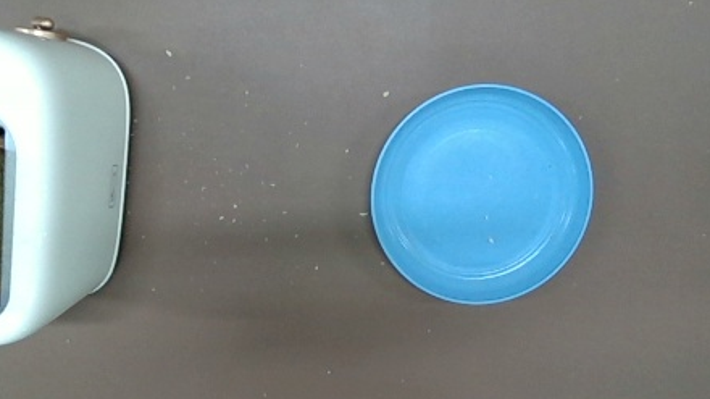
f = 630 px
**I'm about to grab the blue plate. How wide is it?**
20.2 cm

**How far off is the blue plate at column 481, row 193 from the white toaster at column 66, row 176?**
35.1 cm

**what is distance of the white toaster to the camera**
44.7 cm

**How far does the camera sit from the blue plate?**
57.6 cm

